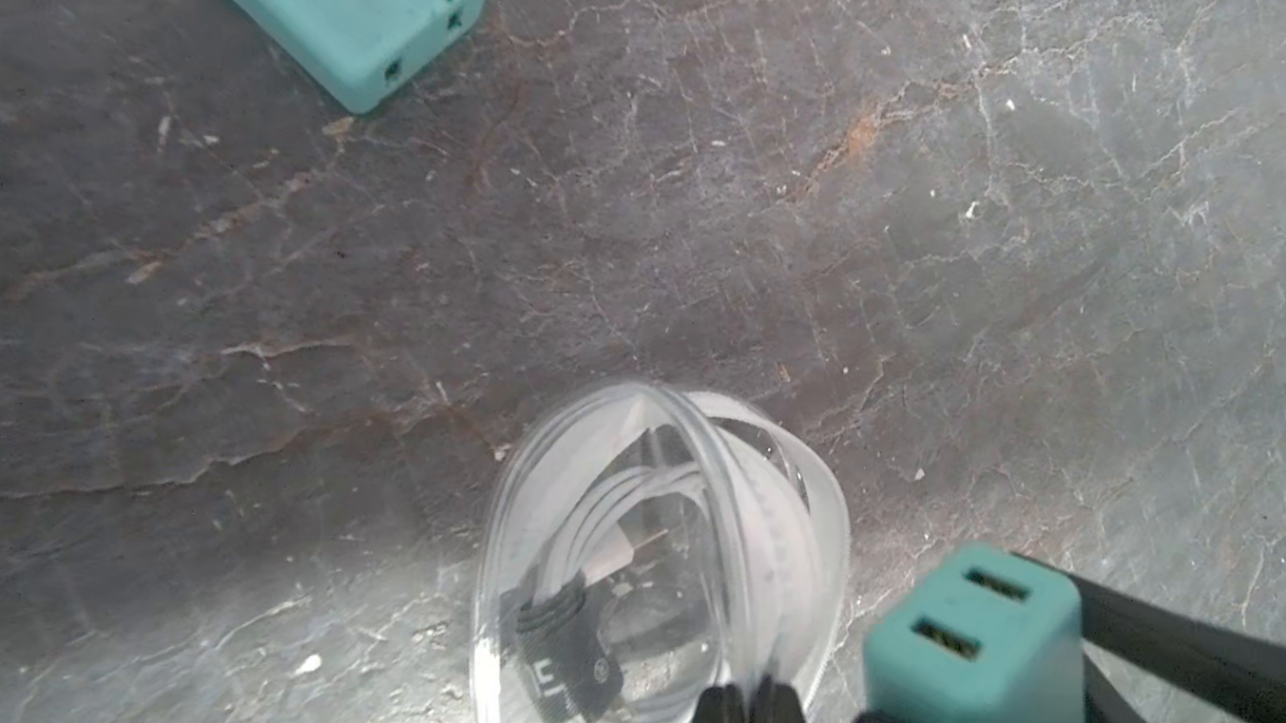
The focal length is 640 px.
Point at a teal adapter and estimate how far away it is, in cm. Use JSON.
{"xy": [975, 648], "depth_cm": 11.2}
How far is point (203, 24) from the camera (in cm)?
13.5
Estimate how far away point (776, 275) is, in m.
0.201
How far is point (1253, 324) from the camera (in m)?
0.339
